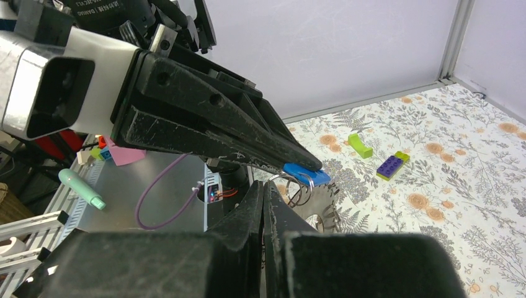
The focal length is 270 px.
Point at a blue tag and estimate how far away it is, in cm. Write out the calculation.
Pixel: (320, 178)
Edges: (283, 170), (329, 181)
Span in pixels = √((329 - 283)² + (181 - 170)²) = 47 px
Physical span ≈ 3.2 cm
Distance from the camera = focal length · physical span / span in pixels = 270 · 3.2 / 47 = 18.4 cm
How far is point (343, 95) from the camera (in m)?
0.94
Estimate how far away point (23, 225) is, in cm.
68.7
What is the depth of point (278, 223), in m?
0.08
